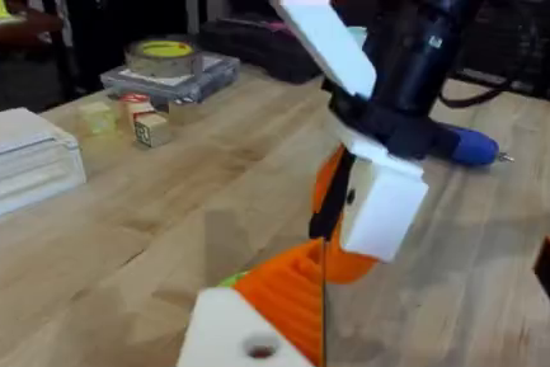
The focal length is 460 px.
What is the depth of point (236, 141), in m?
0.619
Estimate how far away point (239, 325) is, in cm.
13.1
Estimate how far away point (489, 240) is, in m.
0.491
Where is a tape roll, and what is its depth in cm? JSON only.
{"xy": [158, 57], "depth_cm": 67.7}
